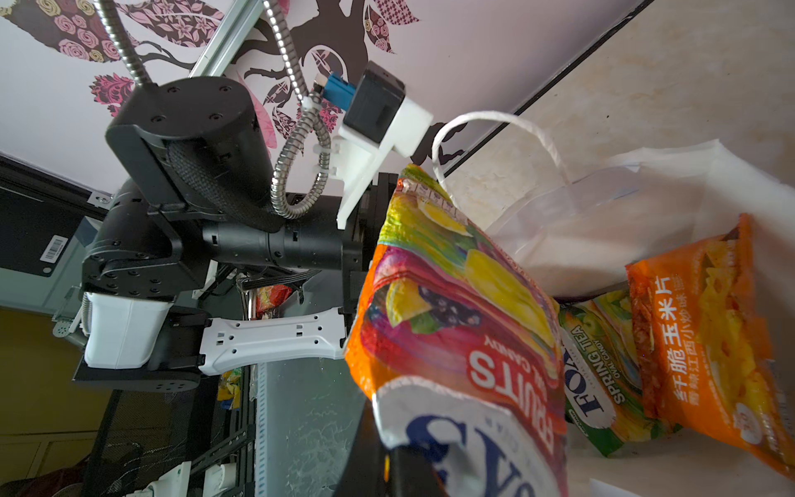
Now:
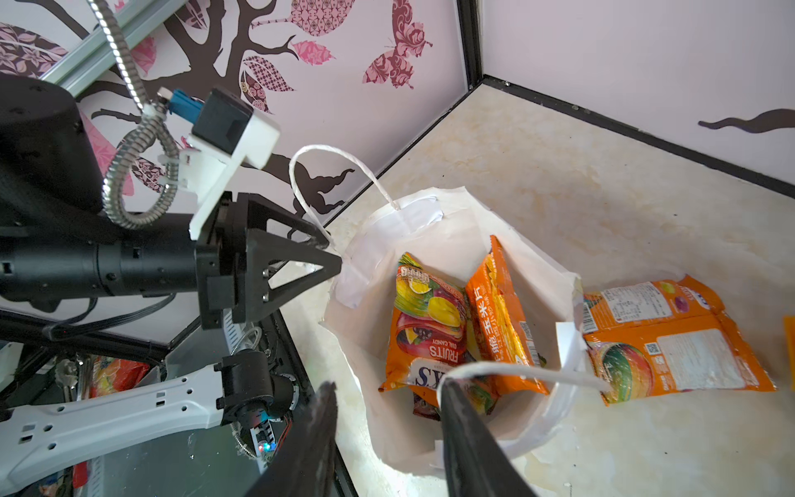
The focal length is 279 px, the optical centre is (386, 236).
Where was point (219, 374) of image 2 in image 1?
[342, 317]
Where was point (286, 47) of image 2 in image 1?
out of view
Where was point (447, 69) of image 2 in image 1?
out of view
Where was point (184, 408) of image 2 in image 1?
[316, 341]
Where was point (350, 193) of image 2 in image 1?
[472, 141]
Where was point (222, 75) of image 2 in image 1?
[347, 14]
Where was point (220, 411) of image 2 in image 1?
[342, 350]
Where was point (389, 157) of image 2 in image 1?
[526, 93]
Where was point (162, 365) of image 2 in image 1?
[301, 290]
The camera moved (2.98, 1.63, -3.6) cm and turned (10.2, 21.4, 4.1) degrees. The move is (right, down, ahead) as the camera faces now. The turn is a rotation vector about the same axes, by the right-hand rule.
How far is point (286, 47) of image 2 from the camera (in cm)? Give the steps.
Match in image 1: out of view, so can't triangulate
Depth by eye: about 49.1 cm
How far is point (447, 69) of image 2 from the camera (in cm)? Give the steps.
Match in image 1: out of view, so can't triangulate
Depth by eye: about 70.4 cm
